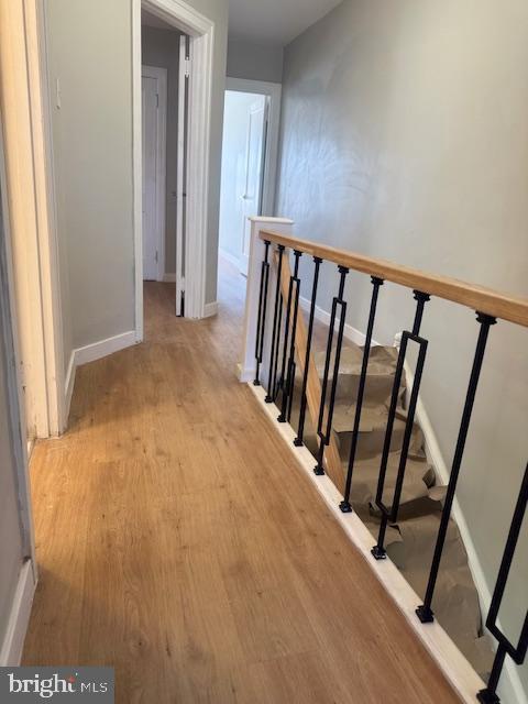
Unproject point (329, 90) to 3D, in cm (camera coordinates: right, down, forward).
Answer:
(53, -213, 401)

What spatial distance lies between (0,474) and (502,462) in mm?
1980

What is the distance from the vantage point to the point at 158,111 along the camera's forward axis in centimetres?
484

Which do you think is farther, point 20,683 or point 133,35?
point 133,35

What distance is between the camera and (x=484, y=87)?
2324 millimetres

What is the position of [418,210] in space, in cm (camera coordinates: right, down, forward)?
(89, -82, 285)

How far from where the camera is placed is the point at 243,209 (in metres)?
6.29

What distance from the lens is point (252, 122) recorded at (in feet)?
18.8

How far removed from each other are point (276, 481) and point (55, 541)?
78cm

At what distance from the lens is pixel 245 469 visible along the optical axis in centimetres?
193

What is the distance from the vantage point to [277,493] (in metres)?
1.79

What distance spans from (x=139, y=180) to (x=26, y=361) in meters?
1.61

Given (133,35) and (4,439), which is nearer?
(4,439)

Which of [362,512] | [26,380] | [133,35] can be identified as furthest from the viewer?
[133,35]

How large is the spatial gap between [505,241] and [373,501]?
1343 millimetres

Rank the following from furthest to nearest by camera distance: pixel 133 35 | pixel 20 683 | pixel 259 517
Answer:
pixel 133 35
pixel 259 517
pixel 20 683

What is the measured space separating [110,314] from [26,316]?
118 centimetres

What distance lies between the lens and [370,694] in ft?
3.57

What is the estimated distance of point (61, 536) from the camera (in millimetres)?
1493

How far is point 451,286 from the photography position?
1092 millimetres

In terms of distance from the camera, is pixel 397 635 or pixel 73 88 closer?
pixel 397 635

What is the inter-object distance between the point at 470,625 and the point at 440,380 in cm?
115

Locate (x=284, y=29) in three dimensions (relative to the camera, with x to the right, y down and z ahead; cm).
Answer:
(18, -292, 445)
